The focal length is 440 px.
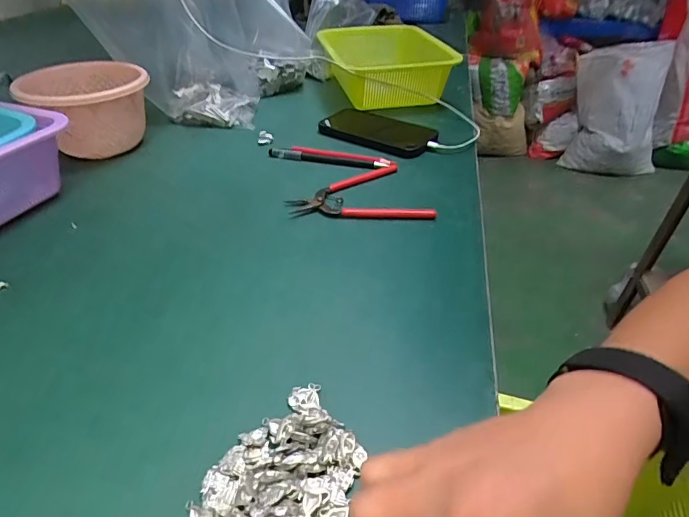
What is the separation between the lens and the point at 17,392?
291 millimetres

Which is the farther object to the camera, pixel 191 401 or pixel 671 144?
pixel 671 144

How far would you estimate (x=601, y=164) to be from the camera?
7.593 feet

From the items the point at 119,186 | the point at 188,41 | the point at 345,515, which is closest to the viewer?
the point at 345,515

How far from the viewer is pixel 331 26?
0.871m

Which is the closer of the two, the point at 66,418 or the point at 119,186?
the point at 66,418

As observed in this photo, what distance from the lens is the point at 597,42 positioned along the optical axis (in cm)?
217.6

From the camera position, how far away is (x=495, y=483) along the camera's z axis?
0.547ft

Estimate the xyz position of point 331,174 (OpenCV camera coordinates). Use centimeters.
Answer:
(-1.7, -10.6, 55.9)

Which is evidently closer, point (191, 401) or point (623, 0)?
point (191, 401)

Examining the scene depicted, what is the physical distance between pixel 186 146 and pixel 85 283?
0.277 m

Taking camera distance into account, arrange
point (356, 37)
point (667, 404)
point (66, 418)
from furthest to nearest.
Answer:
1. point (356, 37)
2. point (66, 418)
3. point (667, 404)

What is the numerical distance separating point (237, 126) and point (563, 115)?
220.5 cm

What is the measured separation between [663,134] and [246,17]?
7.358 ft

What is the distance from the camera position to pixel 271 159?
57.4cm

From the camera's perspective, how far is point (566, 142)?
2413 millimetres

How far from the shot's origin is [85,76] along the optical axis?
615 millimetres

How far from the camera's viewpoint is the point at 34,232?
0.436 m

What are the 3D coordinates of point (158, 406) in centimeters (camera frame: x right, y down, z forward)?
(-12.1, 9.6, 28.8)

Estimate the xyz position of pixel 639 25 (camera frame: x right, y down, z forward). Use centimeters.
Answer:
(142.0, -111.9, 213.2)

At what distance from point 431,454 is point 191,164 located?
48.2 cm

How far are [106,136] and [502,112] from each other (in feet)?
6.529

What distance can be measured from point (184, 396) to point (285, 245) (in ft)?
0.592
